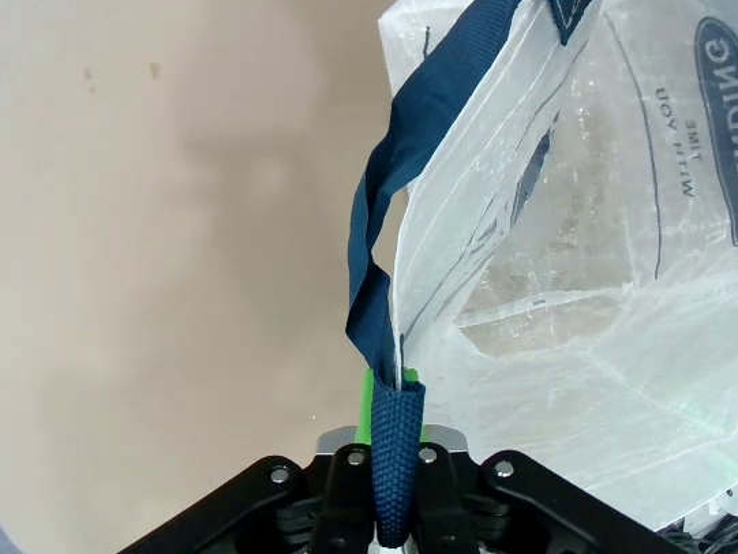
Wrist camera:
depth of the point at 355,111
[A] 34.2 centimetres
[B] 24.1 centimetres
-> [A]
What's the length of the vector from the point at 307,321 to the point at 318,47?
[A] 42.9 centimetres
[B] 20.4 centimetres
-> [B]
Quick check: how far is the point at 355,111 from the point at 253,254?
[A] 12.8 centimetres
[B] 6.2 centimetres
-> [A]
From the camera, how far is the point at 307,321?
[A] 37.4 centimetres
[B] 18.1 centimetres
[C] 8.7 centimetres
-> [A]
camera to the point at 318,47 distance pls
[A] 33.0 centimetres
[B] 15.0 centimetres
-> [A]
please estimate depth for the point at 145,476
[A] 39.5 centimetres
[B] 27.9 centimetres
-> [A]
